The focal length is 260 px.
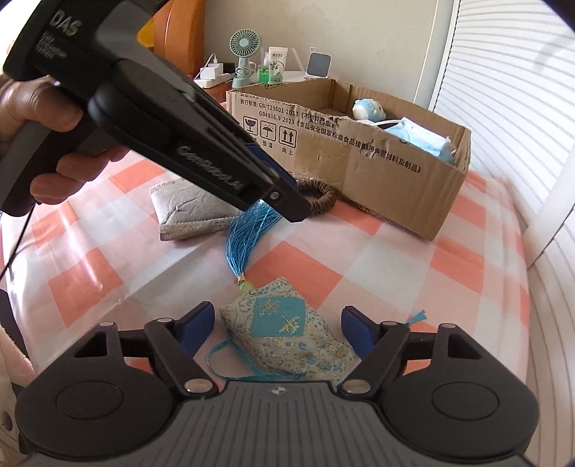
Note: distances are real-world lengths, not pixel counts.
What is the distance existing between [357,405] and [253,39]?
925 millimetres

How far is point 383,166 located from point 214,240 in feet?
0.493

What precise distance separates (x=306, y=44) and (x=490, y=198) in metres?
0.853

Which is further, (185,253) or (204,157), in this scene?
(185,253)

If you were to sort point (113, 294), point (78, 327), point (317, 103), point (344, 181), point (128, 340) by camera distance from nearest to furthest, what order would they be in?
point (128, 340) < point (78, 327) < point (113, 294) < point (344, 181) < point (317, 103)

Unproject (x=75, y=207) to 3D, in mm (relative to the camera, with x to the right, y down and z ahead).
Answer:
(-219, -43, 226)

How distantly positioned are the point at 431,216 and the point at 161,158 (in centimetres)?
20.6

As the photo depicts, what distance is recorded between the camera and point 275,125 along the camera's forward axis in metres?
0.248

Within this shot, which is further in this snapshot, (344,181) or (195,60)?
(195,60)

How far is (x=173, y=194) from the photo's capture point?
22.2 centimetres

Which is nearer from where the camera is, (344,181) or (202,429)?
(202,429)

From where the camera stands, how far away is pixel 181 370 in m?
0.062

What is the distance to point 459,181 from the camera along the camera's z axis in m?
0.168

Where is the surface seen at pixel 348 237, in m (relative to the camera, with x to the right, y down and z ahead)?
(0.059, -0.008, 0.221)

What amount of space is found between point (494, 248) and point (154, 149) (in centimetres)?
31.6

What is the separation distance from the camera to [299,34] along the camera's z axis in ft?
2.477

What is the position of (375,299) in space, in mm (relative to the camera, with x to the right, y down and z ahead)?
(68, 37, 176)

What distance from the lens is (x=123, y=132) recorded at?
7.3 cm

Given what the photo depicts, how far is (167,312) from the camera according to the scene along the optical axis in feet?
0.514

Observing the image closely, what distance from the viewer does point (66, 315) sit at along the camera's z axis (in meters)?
0.141

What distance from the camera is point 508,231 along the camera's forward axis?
253 mm

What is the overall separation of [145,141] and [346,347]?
13.2 cm

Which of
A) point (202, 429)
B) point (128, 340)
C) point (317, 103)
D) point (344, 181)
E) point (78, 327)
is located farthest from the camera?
point (317, 103)
